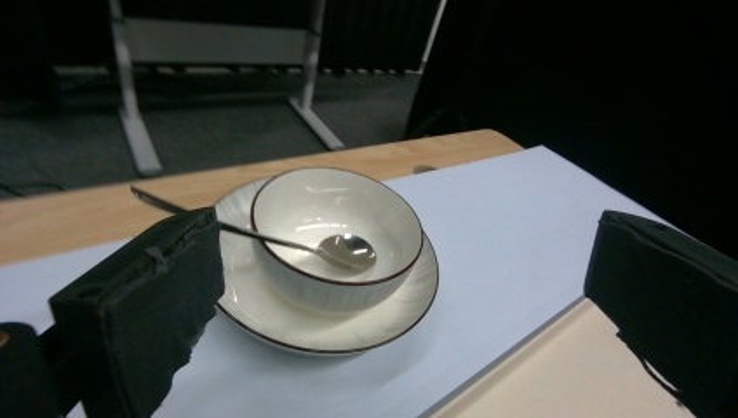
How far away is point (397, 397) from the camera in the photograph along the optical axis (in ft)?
0.79

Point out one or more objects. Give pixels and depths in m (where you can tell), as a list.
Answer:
- glossy cream-white ceramic bowl [336,229]: 0.292 m
- matching cream-white round saucer [366,317]
- shiny silver metal spoon [345,249]: 0.285 m

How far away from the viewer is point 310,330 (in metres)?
0.24

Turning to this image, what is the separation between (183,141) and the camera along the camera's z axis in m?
1.49

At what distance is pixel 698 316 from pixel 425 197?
36.3cm

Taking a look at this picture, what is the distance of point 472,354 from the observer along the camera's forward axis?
0.28m

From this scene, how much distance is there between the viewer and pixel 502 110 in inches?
56.89

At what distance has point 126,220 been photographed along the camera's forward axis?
326 mm

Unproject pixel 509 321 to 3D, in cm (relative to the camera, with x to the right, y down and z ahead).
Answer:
(11.6, 9.3, 31.3)

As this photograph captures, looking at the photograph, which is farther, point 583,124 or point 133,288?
point 583,124

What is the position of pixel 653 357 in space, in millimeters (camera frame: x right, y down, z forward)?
(56, 29, 74)

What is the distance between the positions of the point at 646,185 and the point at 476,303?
0.96 meters

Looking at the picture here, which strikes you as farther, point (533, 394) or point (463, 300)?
point (463, 300)

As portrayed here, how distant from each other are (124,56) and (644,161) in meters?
1.67

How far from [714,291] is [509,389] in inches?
9.03

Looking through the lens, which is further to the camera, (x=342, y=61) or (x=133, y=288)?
(x=342, y=61)

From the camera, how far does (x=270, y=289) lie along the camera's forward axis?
0.27 m

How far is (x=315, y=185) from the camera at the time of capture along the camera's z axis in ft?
0.94
